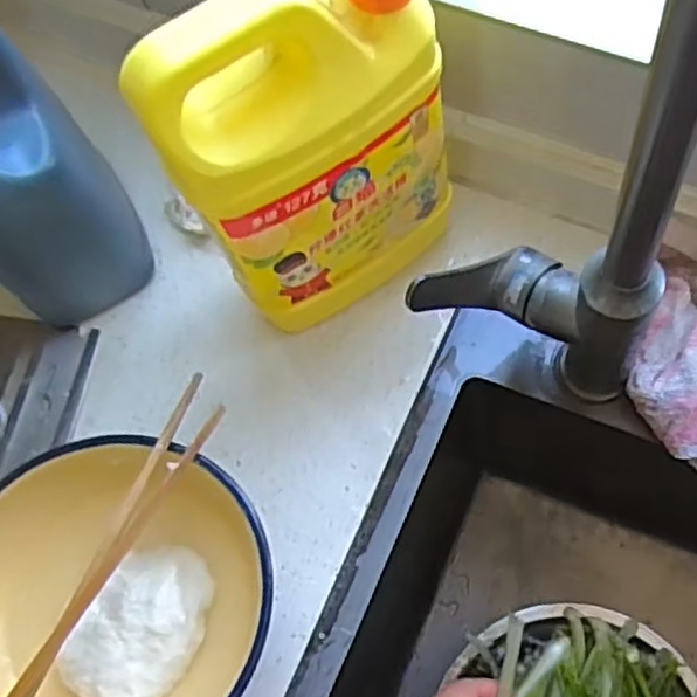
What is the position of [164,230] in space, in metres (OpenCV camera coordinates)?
(-0.121, -0.079, 0.570)

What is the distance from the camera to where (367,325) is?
1.705ft

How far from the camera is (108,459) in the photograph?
17.86 inches

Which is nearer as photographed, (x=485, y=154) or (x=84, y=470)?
(x=84, y=470)

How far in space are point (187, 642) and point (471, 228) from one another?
0.310m

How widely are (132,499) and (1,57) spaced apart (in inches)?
9.29

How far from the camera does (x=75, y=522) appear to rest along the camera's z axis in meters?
0.454

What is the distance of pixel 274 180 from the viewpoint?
38.3cm

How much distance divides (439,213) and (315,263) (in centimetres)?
9.7

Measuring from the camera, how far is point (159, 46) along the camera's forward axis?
331 millimetres

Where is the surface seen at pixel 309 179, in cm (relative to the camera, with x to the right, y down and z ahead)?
(-1.7, -8.1, 39.5)

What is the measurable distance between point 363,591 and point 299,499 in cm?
6.7

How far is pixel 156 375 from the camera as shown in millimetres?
535

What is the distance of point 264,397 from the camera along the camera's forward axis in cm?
51.1

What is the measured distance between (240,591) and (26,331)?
0.235m

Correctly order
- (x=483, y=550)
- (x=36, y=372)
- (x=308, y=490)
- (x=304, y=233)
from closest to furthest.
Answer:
(x=304, y=233) < (x=308, y=490) < (x=36, y=372) < (x=483, y=550)

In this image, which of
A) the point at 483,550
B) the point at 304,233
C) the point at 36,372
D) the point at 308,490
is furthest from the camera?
the point at 483,550

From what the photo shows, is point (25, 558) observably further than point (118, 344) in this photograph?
No

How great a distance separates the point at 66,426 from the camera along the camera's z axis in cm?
52.9

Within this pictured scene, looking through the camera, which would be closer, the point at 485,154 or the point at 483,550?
the point at 485,154

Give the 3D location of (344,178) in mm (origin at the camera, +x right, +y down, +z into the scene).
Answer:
(0, -85, 411)

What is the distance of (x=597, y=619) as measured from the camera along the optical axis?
0.560m

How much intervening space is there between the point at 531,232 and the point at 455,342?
3.80 inches
